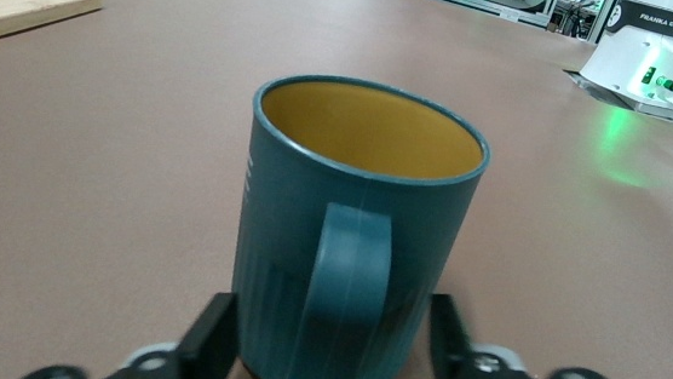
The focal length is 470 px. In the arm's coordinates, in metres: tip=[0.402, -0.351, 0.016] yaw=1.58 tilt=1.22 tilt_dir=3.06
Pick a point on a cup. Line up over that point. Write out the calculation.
Cup: pixel (361, 189)
Going straight down, the gripper lands at: (319, 364)
Error right in the image: about -0.004 m
Error up in the image: about -0.017 m, after correcting for the viewing angle (in raw pixels, the point is above the landing spot)
Image right, in the arm's axes = (cos(yaw), sin(yaw)) = (cos(1.58), sin(1.58)) = (-0.009, 1.000)
Image up, in the arm's axes = (-sin(yaw), cos(yaw)) = (-1.000, -0.009)
Move = error right * image right + error up * image up = -0.004 * (-0.009, 1.000) + (-0.017) * (-1.000, -0.009) = (0.017, -0.004) m
Target = tip + move = (0.402, -0.351) + (0.017, -0.004) = (0.419, -0.355) m
Length of the move = sqrt(0.017^2 + (-0.004)^2) = 0.017 m
Lined up before the move (within 0.02 m)? 0.017 < 0.02, so yes
